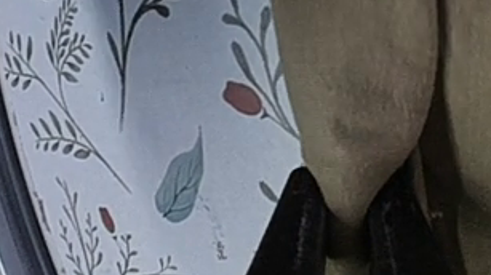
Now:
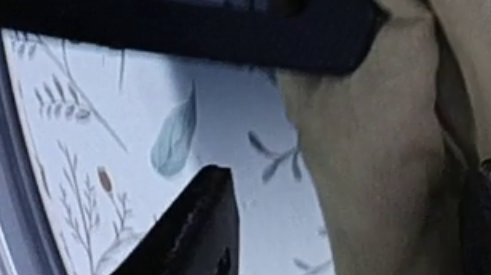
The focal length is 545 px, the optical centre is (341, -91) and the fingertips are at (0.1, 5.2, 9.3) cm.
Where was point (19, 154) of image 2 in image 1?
[18, 187]
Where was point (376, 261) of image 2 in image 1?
out of view
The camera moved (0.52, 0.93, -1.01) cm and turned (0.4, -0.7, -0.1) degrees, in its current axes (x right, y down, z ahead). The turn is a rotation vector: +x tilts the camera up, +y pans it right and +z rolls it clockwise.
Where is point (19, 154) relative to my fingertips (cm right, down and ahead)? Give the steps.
Same point in image 1: (18, 187)
Lens distortion: too large to triangulate
Depth by eye ≈ 18.9 cm
Right of the camera ≈ -13.8 cm
Down from the camera ≈ 10.5 cm
Offset = (right, down, depth) - fingertips = (-13.8, 10.5, 18.9) - (0.1, 5.2, 9.3) = (-13.9, 5.3, 9.6) cm
If I closed now, would that point be between the fingertips? no
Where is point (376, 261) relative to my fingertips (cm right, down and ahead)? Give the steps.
Same point in image 1: out of view, so can't triangulate
Depth by eye ≈ 9.3 cm
Right of the camera ≈ 0.7 cm
Down from the camera ≈ 7.0 cm
Offset = (right, down, depth) - fingertips = (0.7, 7.0, 9.3) - (0.1, 5.2, 9.3) = (0.6, 1.8, 0.0) cm
If I closed now, would that point be between the fingertips? maybe
